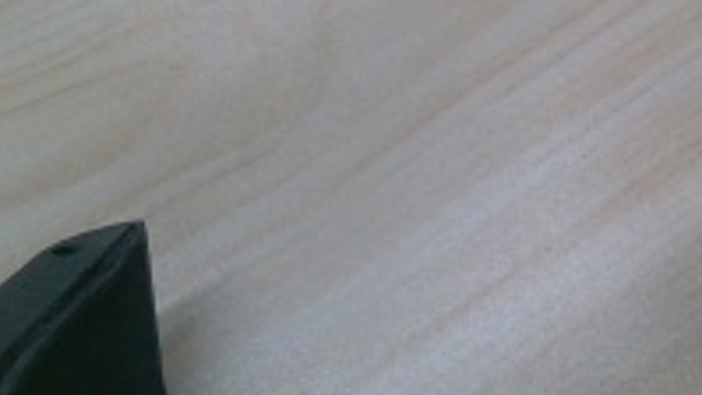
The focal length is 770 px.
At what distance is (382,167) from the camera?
0.126m

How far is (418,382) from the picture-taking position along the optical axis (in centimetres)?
10.8

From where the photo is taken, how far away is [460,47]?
0.455ft

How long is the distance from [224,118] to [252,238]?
24mm

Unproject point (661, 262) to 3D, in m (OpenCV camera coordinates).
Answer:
(0.049, 0.010, 0.117)

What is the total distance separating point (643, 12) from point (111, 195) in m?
0.101

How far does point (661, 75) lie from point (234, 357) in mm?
89

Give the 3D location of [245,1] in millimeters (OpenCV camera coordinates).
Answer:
(-20, -36, 145)

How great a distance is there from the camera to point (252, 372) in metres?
0.110

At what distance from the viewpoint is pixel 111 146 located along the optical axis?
0.423 feet

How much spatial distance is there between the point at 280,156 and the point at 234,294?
2.5 centimetres

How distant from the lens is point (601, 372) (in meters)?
0.109

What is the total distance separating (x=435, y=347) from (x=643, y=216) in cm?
4.1

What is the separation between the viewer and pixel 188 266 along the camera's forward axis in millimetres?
119

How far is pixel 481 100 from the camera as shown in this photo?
0.133 metres

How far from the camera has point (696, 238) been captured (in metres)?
0.119

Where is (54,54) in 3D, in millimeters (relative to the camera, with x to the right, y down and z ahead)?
(-52, -25, 139)

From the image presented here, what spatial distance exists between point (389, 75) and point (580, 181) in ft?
0.124
